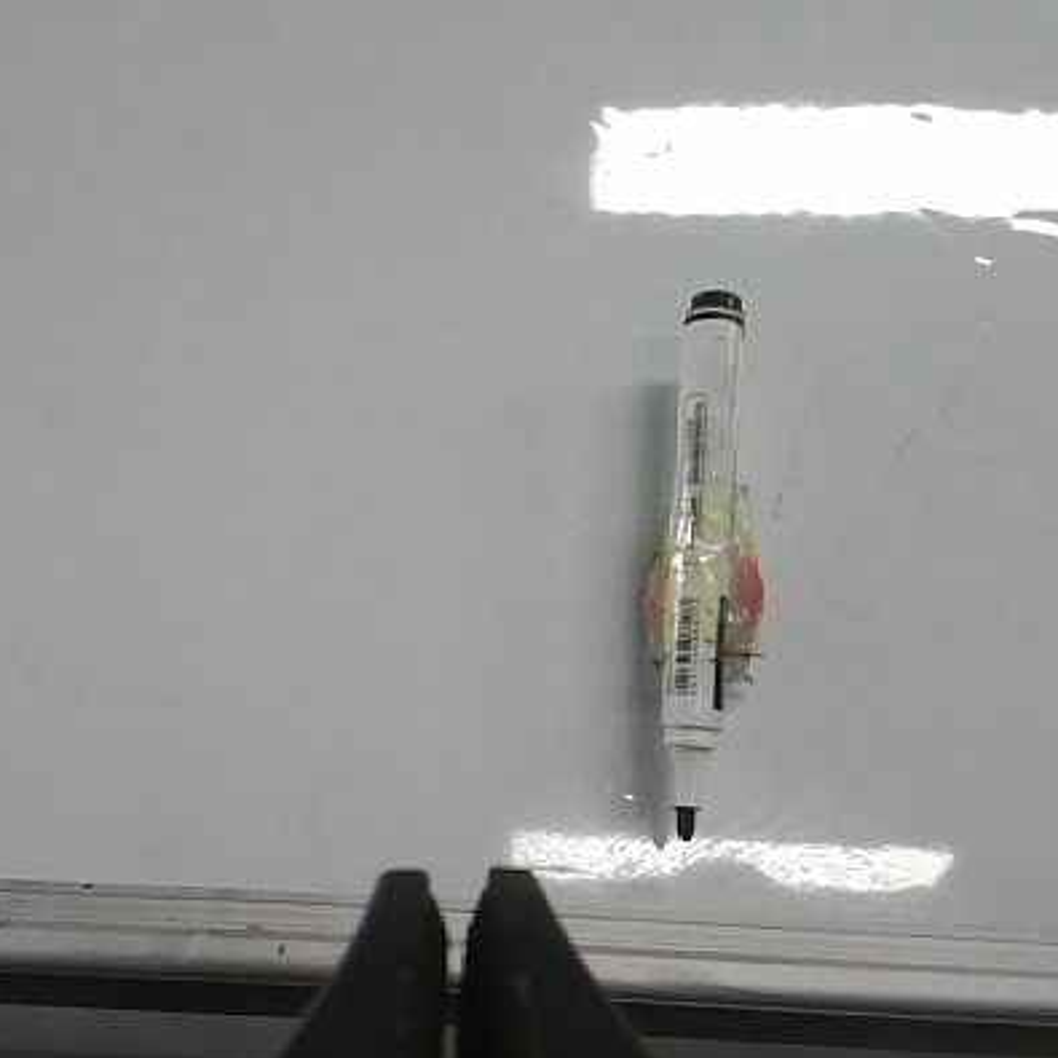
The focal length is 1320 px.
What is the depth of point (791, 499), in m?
0.35
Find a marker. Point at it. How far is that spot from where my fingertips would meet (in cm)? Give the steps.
Where the fingertips would meet: at (457, 965), depth ~ 11.6 cm
Marker: at (703, 547), depth ~ 32.0 cm
Forward = object depth - fingertip depth = 32.0 - 11.6 = 20.4 cm
Right of the fingertips ~ 5.9 cm
Down from the fingertips ~ -4.3 cm
Distance = sqrt(forward**2 + right**2 + down**2) = sqrt(20.4**2 + 5.9**2 + (-4.3)**2) = 21.7 cm
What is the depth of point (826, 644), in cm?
34.1
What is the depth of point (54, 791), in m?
0.32
